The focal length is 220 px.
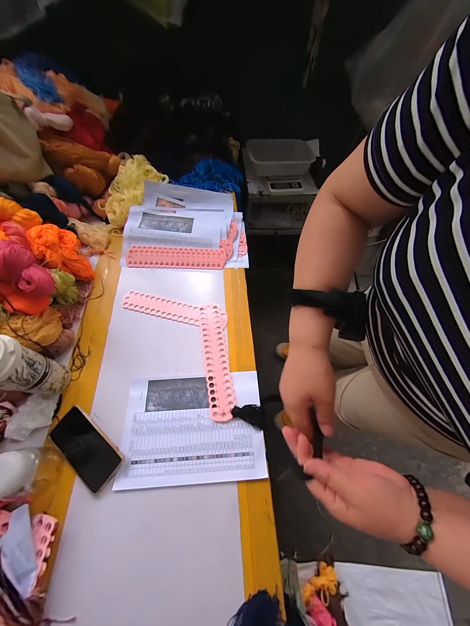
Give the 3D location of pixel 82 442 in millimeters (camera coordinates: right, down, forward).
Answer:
(-346, 293, 504)

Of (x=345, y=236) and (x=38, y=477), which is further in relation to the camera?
(x=38, y=477)

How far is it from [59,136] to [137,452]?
1.019 m

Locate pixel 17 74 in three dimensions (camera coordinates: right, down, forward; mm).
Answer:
(-712, -783, 728)

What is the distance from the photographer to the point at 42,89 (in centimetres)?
72.3

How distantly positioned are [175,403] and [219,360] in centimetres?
13.9

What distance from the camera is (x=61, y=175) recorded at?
0.705 metres

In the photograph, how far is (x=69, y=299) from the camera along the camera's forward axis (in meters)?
0.594

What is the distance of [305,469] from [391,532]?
89 mm

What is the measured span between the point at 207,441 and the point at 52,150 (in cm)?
97.7

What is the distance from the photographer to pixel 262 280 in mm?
1508

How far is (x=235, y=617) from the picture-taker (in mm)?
353

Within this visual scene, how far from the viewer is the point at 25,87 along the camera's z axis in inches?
27.86

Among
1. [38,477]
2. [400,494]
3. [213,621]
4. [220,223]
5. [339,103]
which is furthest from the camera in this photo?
[339,103]

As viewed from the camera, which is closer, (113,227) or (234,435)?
(234,435)

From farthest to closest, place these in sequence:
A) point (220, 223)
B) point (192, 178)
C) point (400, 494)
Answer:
point (192, 178) > point (220, 223) > point (400, 494)

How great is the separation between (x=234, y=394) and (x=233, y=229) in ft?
1.722

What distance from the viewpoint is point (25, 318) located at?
1.612ft

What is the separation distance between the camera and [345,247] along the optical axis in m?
0.279

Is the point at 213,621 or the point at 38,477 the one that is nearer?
the point at 213,621

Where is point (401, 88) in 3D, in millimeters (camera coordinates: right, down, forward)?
(788, -1065, 1055)

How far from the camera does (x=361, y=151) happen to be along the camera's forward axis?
9.63 inches

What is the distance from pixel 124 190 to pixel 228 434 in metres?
0.819
